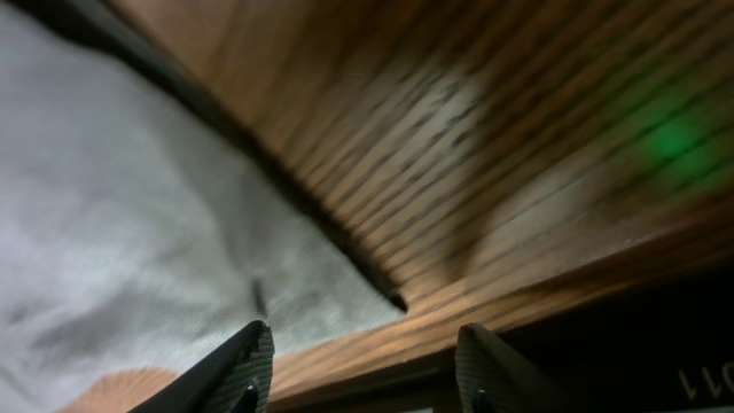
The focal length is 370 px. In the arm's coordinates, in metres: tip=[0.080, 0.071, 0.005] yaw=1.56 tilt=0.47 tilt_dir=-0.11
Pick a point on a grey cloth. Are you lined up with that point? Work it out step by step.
Grey cloth: at (149, 223)
Going straight down, the gripper lands at: (366, 284)
Offset right in the image: about -0.052 m
Offset up in the image: about 0.023 m
Image right, in the arm's axes = (cos(yaw), sin(yaw)) = (cos(1.56), sin(1.56)) = (0.011, 1.000)
Image up, in the arm's axes = (-sin(yaw), cos(yaw)) = (-1.000, 0.011)
Move = offset right * image right + offset up * image up = -0.052 * (0.011, 1.000) + 0.023 * (-1.000, 0.011) = (-0.024, -0.052) m
New position = tip + move = (0.080, 0.071) + (-0.024, -0.052) = (0.056, 0.019) m
Length of the move = sqrt((-0.024)^2 + (-0.052)^2) = 0.057 m
Lined up (within 0.02 m)? 0.057 >= 0.02, so no
